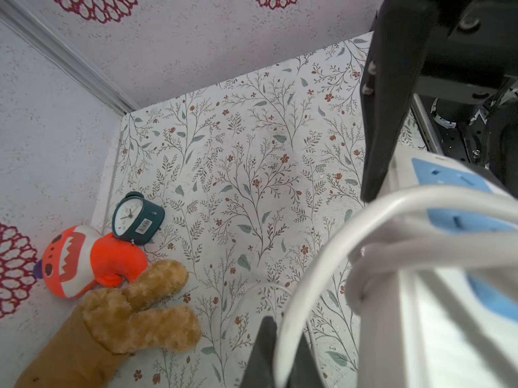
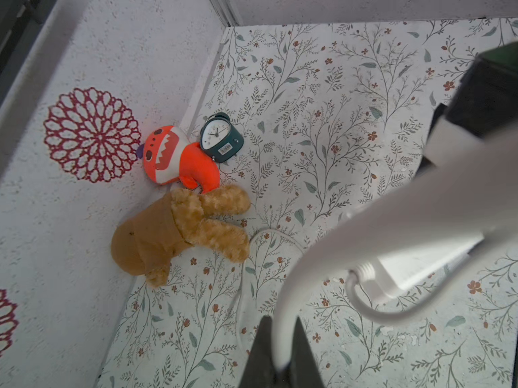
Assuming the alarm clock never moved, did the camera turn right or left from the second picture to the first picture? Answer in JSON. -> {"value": "right"}
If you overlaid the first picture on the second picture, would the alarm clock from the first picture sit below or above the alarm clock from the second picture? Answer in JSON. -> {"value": "below"}
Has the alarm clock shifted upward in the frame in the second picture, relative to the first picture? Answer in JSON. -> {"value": "yes"}
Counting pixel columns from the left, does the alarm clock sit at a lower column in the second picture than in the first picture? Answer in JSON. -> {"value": "no"}
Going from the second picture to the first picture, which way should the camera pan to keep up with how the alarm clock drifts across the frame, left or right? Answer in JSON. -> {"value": "left"}
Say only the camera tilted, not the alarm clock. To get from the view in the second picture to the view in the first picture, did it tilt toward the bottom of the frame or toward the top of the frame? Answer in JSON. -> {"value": "toward the top of the frame"}
